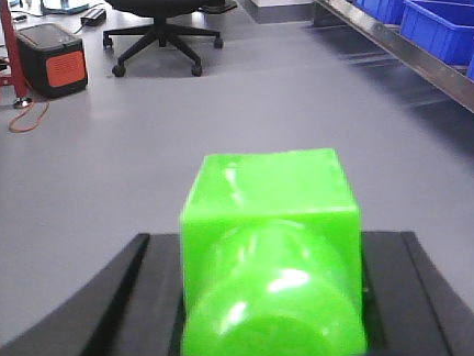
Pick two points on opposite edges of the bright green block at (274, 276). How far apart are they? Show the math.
Physical size ≈ 3.1 cm
Edge pixels: (183, 281), (362, 272)
Apparent size = √((362 - 183)² + (281 - 272)²) = 179 px
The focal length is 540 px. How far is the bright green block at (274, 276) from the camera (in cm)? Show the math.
Depth = focal length × physical size / apparent size = 540 × 3.1 / 179 = 9.4 cm
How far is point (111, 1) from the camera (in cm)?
246.0
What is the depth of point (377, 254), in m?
0.10
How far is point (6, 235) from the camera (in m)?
1.67
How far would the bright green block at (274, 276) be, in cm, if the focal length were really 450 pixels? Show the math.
Depth = focal length × physical size / apparent size = 450 × 3.1 / 179 = 7.8 cm
